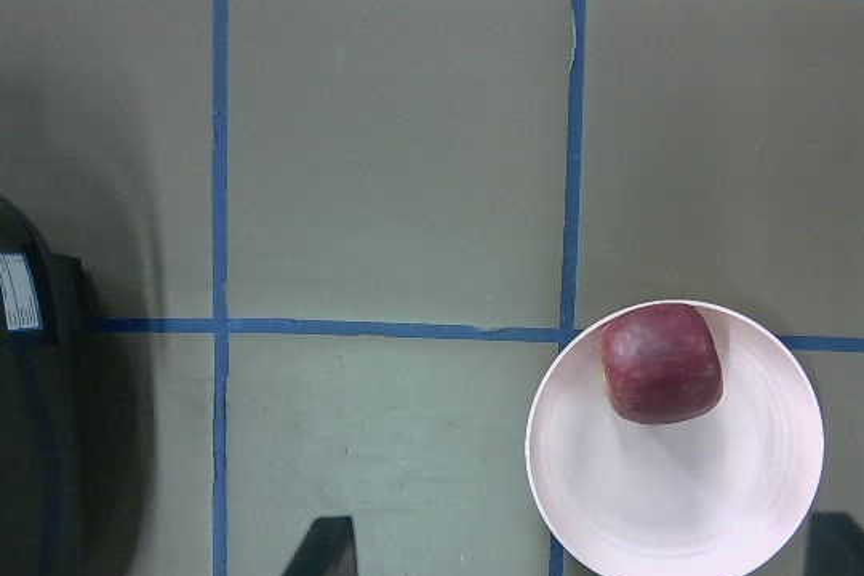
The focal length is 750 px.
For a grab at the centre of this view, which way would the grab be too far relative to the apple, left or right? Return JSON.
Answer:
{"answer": "left"}
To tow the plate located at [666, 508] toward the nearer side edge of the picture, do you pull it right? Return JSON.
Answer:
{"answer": "yes"}
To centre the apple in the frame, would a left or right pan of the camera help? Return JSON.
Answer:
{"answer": "right"}
